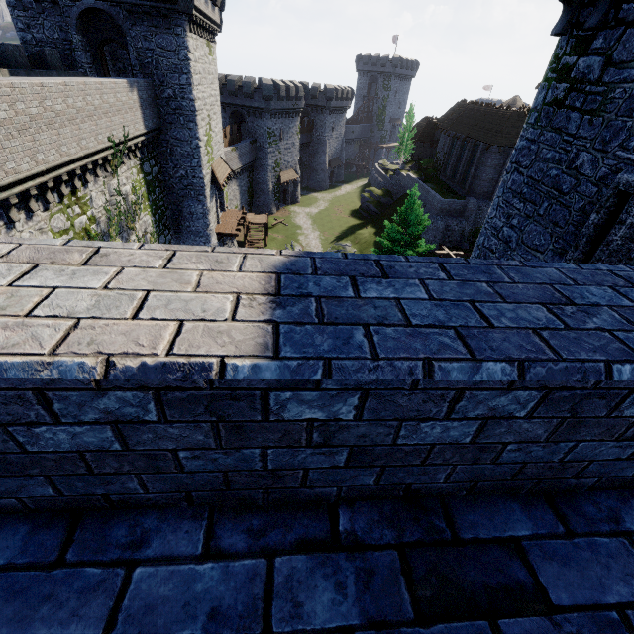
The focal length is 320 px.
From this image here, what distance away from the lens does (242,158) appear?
41.9 metres

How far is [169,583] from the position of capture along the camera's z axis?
1385 millimetres

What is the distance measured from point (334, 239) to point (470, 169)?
19.0 meters

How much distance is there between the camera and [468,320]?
1.42 m

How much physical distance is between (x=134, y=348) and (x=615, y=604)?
2411 mm

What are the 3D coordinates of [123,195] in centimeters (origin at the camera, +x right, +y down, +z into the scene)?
(-1104, -692, 1808)

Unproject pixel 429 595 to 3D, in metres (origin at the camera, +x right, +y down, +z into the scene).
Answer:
(0.51, 1.27, 1.45)

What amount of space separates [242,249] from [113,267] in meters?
0.64

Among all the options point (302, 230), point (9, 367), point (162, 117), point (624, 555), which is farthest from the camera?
point (302, 230)

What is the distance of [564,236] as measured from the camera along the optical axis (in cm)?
691

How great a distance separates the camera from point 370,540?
5.24ft

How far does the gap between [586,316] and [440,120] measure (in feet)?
211

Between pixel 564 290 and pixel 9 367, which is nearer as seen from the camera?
pixel 9 367

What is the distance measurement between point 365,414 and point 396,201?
52239 millimetres

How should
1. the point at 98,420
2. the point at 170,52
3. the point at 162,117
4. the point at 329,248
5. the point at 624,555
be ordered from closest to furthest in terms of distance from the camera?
1. the point at 98,420
2. the point at 624,555
3. the point at 170,52
4. the point at 162,117
5. the point at 329,248

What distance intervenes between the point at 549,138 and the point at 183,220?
24.9 metres

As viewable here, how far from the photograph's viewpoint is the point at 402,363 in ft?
3.84

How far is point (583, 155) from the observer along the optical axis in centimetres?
649

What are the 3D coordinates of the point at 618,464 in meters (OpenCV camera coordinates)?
(1.62, 0.79, 1.70)

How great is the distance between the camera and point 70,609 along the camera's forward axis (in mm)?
1302

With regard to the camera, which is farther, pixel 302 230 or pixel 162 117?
pixel 302 230

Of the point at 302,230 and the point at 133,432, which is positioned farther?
the point at 302,230

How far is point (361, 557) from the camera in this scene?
153 centimetres
